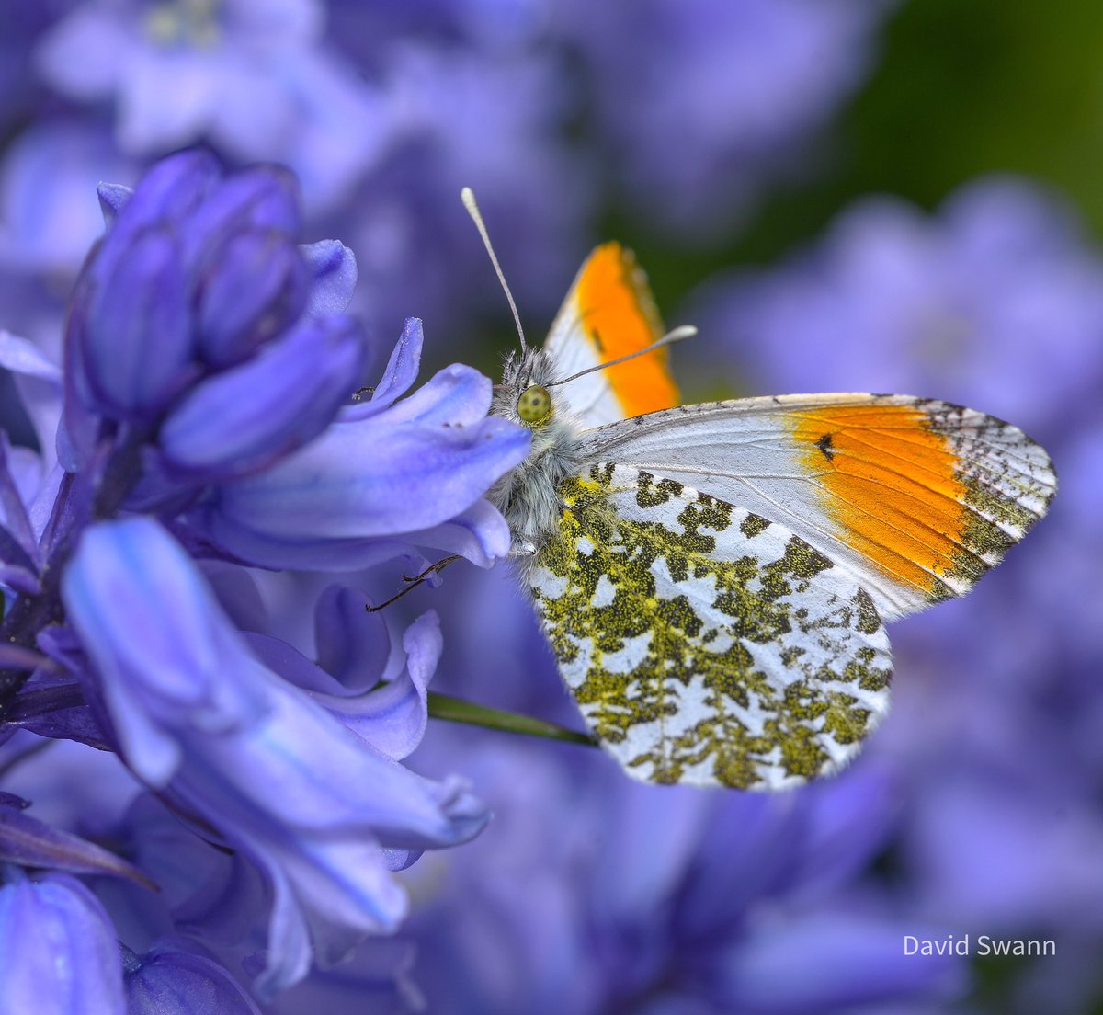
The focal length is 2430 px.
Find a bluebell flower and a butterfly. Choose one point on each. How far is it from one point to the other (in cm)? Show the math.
Bluebell flower: at (248, 746), depth ≈ 9.0 cm
Butterfly: at (738, 541), depth ≈ 12.4 cm
Offset in the image plane ≈ 2.2 cm
Depth offset = 12.4 - 9.0 = 3.4 cm
Straight-line distance = √(offset in the image plane² + depth offset²) = √(2.2² + 3.4²) = 4.0 cm
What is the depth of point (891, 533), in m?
0.125
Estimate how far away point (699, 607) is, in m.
0.122
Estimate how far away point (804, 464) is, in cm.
12.6
